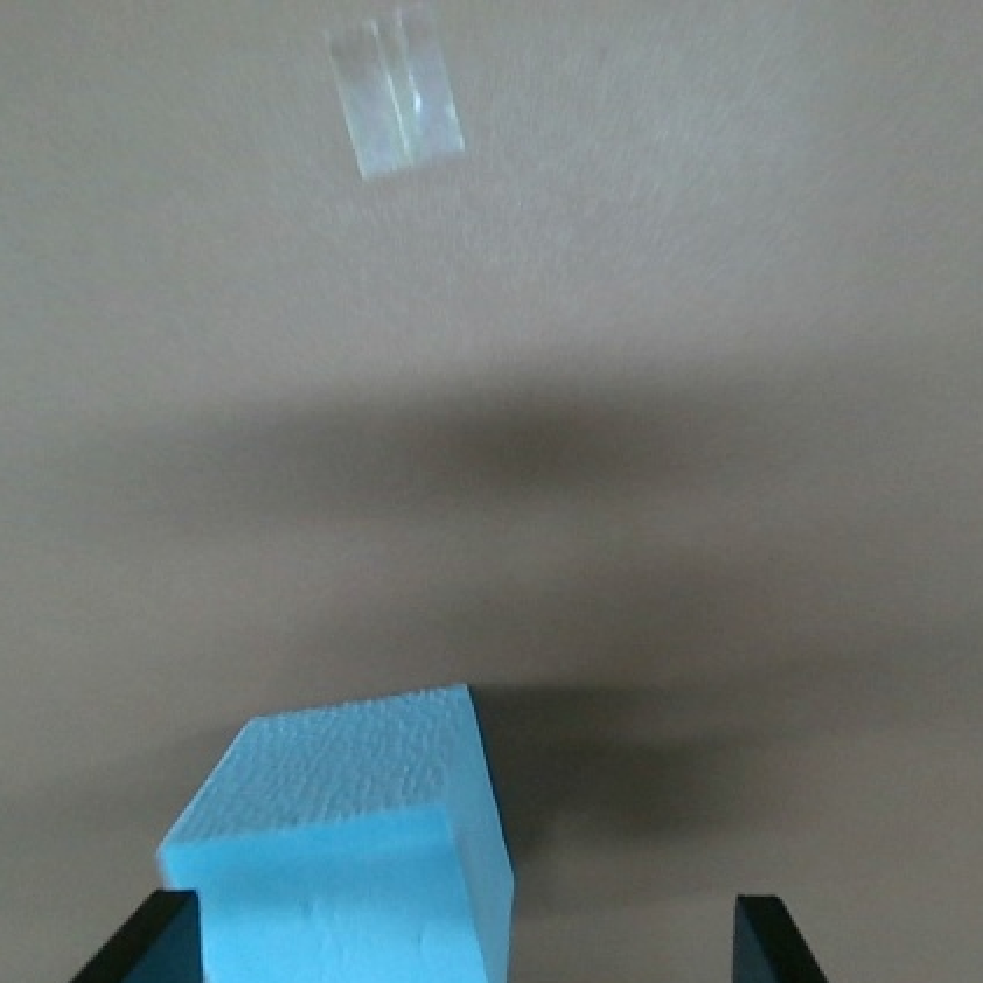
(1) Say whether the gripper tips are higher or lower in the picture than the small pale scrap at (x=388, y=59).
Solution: Lower.
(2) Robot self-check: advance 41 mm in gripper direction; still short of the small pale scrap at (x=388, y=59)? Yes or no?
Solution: No.
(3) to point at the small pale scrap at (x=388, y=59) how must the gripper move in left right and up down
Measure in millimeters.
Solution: Left 18 mm / up 163 mm.
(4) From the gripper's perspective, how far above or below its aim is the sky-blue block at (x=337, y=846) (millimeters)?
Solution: Up 13 mm.
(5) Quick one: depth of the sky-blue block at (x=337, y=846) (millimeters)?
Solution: Roughly 163 mm.
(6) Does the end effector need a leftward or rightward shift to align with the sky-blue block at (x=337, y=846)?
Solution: Left.
